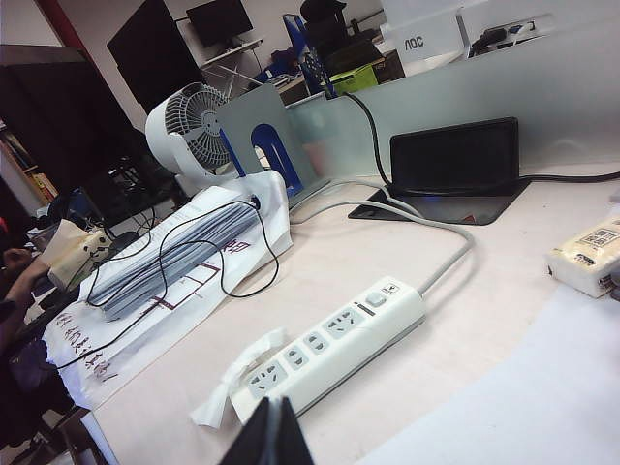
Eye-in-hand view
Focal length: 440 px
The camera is 10.8 in above the work surface.
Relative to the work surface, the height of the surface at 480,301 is 0.0 in.
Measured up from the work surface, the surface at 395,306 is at 1.3 in.
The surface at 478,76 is 5.4 in above the work surface.
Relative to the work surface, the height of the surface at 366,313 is 1.4 in.
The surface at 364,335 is 1.2 in above the work surface.
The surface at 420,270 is 0.0 in above the work surface.
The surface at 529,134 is 1.8 in above the work surface.
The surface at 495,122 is 3.0 in above the work surface.
